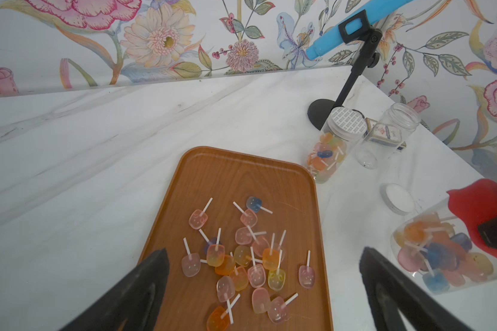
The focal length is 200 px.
tool tip to the brown tray located at column 227, row 175 along axis	0.204 m
the jar located at column 343, row 131 lateral displacement from the jaws	Right by 0.105 m
the brown tray located at column 227, row 175 sideways distance from gripper	Left by 0.061 m
distance from fingertips to the black stand located at column 368, row 35	0.400 m
the jar located at column 343, row 131 depth along approach from the fingertips	0.189 m
